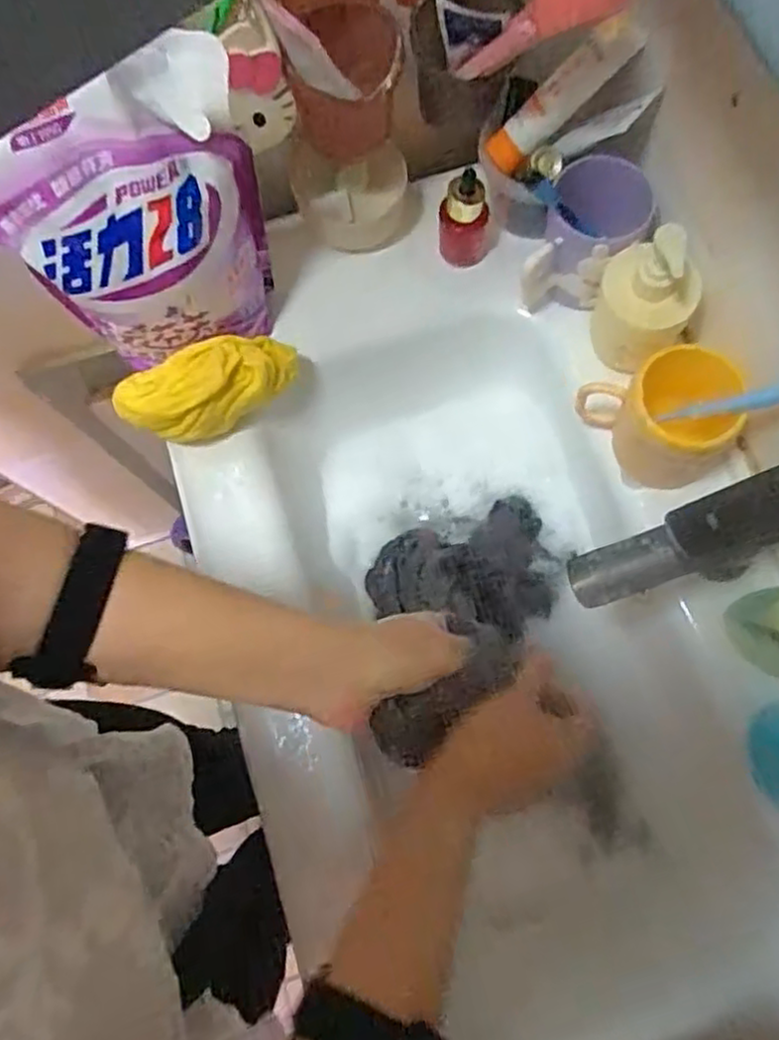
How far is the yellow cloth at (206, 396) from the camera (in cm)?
59.5
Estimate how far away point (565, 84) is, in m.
0.586
